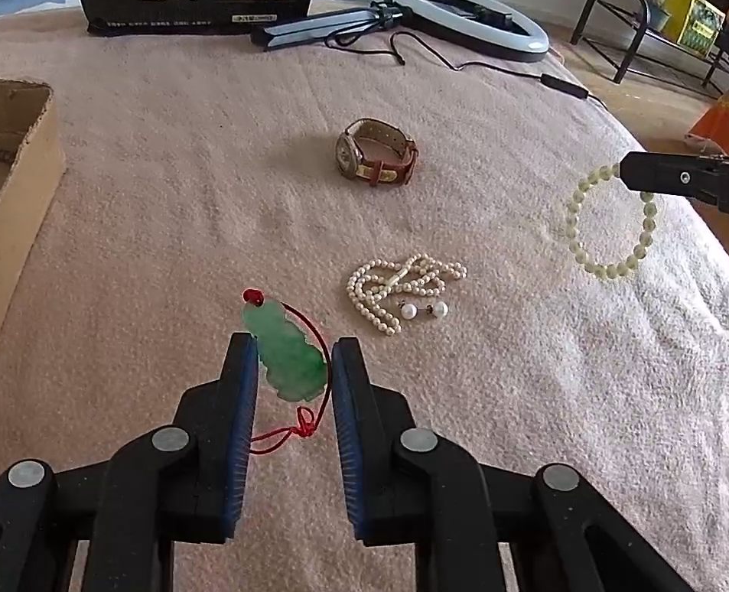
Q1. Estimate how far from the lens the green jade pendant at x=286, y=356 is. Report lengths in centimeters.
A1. It's roughly 12.4 centimeters from the lens.

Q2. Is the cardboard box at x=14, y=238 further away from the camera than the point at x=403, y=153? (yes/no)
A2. No.

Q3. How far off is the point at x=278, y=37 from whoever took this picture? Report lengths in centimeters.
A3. Somewhere near 39.6 centimeters.

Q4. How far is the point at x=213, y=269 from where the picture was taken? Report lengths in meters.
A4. Estimated at 0.246 meters.

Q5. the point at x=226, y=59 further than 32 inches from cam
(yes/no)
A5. No.

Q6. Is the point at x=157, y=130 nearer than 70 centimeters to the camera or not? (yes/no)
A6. Yes.

